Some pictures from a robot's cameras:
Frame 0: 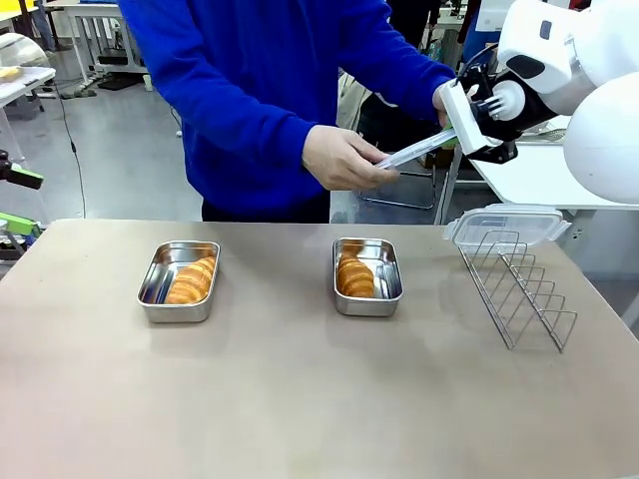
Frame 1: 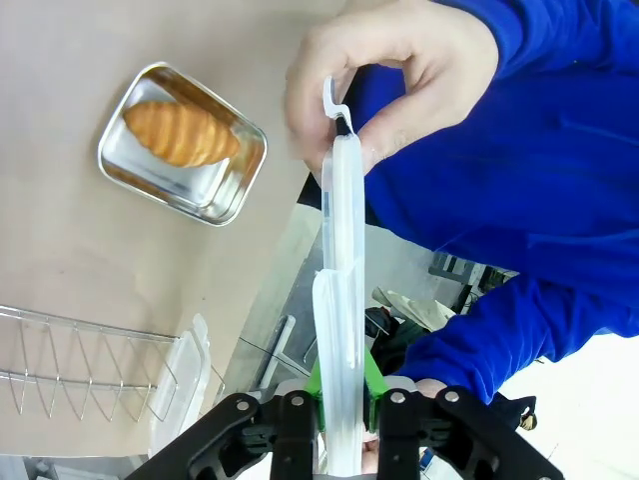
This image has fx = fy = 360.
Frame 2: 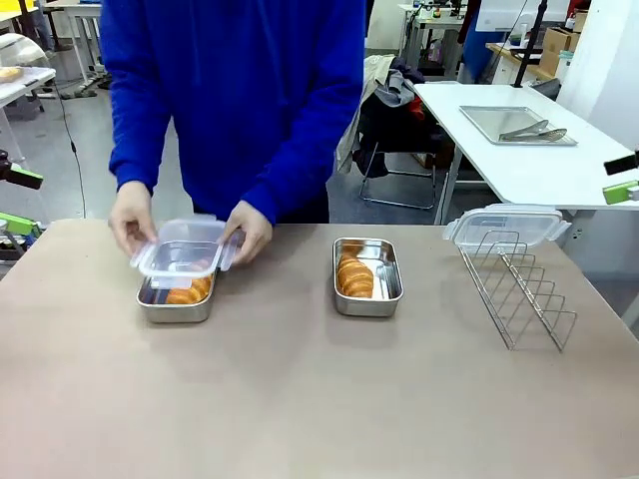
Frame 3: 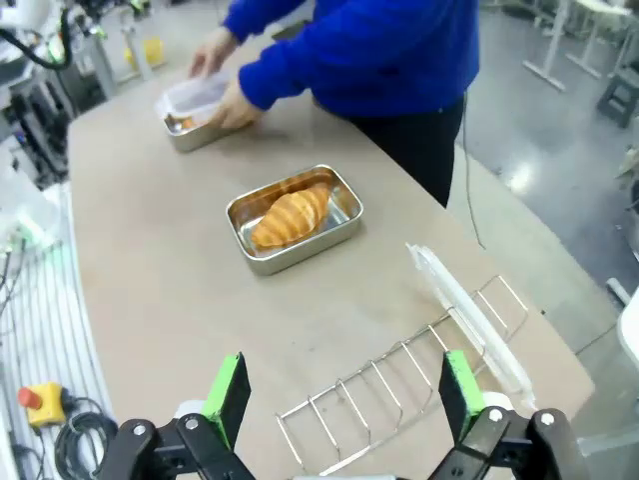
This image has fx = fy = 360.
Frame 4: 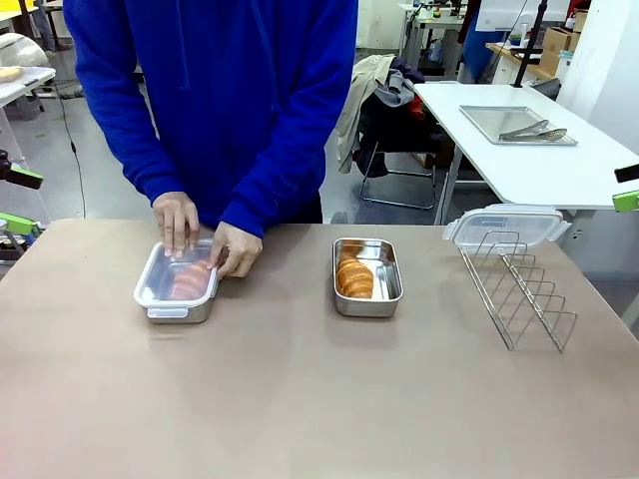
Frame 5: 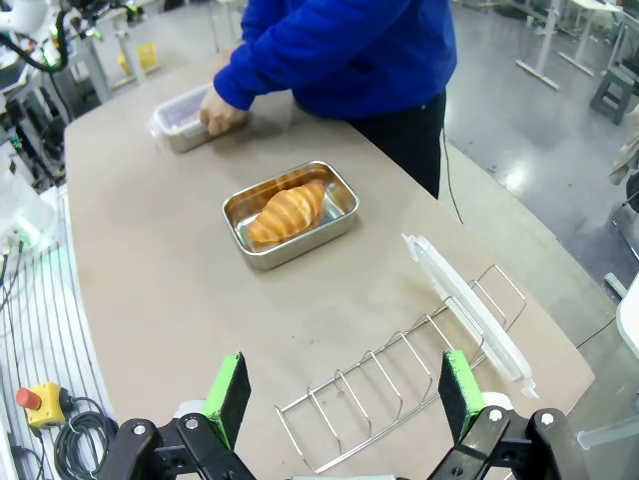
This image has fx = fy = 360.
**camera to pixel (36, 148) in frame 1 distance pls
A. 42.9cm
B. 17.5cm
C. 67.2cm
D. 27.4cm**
D

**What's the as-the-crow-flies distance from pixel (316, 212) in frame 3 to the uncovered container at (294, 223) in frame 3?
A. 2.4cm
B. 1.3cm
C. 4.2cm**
C

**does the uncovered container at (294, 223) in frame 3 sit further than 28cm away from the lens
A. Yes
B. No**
A

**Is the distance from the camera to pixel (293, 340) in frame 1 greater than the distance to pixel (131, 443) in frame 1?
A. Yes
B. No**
A

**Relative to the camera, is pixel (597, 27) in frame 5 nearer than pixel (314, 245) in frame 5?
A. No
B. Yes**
A

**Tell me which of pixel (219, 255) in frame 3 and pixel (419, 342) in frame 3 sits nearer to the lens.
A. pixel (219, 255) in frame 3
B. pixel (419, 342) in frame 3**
B

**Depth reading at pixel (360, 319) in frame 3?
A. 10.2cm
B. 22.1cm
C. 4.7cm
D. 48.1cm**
D

